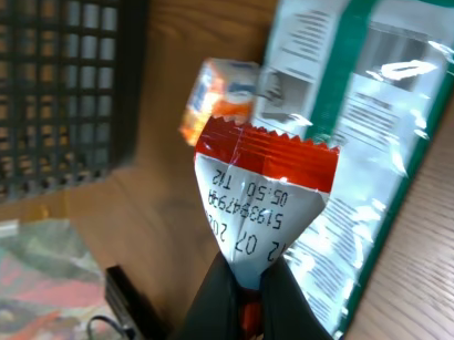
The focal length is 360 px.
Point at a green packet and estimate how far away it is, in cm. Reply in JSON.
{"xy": [369, 40], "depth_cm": 20.8}
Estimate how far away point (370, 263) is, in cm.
22.9
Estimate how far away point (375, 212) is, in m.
0.218
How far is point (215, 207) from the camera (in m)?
0.081
